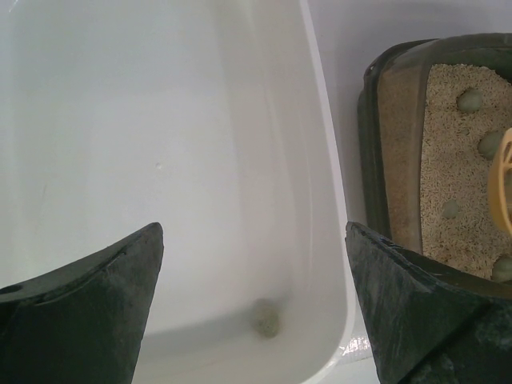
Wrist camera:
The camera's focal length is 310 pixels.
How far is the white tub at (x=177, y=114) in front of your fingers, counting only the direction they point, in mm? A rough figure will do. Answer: 210 mm
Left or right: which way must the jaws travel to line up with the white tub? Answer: left
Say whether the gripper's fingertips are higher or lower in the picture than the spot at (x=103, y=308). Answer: higher
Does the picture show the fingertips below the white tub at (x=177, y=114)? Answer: yes
